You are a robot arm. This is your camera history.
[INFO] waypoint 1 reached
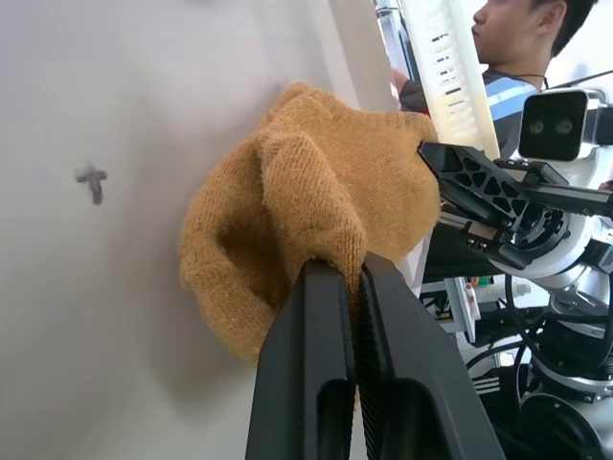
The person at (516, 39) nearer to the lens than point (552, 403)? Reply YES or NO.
NO
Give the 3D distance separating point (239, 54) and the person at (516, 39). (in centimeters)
approx. 95.0 cm
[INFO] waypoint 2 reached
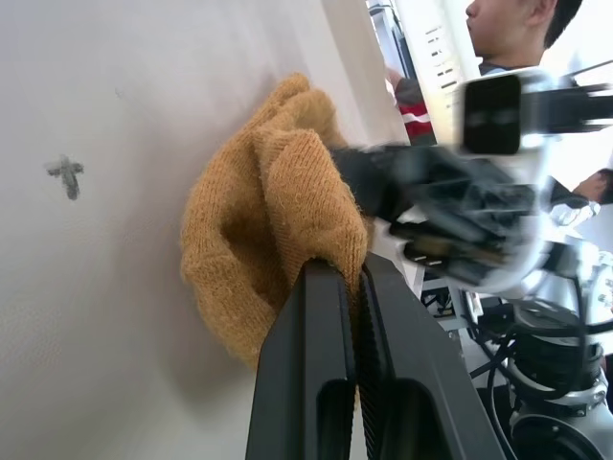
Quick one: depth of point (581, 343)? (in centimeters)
approx. 25.2 cm
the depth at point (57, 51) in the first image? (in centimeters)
approx. 8.4 cm
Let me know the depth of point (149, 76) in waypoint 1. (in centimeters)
approx. 10.8 cm
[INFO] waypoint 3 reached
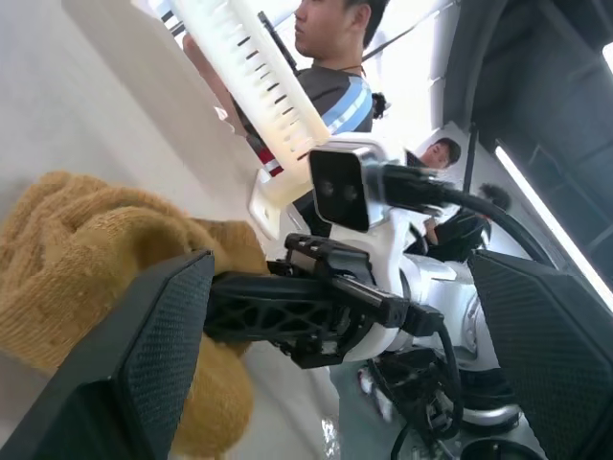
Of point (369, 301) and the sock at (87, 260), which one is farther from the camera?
point (369, 301)
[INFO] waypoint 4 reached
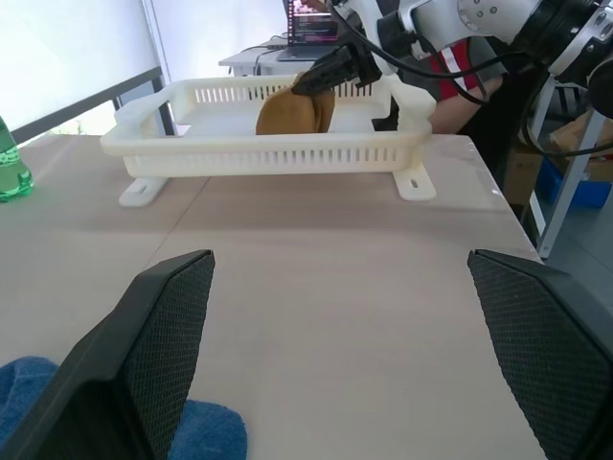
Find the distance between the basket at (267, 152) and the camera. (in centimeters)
approx. 37.5 cm
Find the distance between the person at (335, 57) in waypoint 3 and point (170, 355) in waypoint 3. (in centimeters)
approx. 96.0 cm
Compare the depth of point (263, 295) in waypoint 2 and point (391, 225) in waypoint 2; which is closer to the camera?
point (263, 295) in waypoint 2
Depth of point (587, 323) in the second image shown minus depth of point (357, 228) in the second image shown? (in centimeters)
approx. 15.8 cm
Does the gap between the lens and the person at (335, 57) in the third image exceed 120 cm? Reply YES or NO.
NO
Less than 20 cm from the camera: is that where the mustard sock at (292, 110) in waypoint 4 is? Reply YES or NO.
NO
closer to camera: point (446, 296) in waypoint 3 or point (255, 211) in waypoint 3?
point (446, 296) in waypoint 3
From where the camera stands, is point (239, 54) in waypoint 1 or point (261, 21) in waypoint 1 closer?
point (239, 54) in waypoint 1
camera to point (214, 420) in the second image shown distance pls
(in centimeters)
approx. 9.5 cm
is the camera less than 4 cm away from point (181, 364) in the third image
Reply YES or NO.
NO
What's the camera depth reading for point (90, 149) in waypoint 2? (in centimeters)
approx. 8.6 cm
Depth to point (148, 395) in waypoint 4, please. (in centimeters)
approx. 6.3 cm
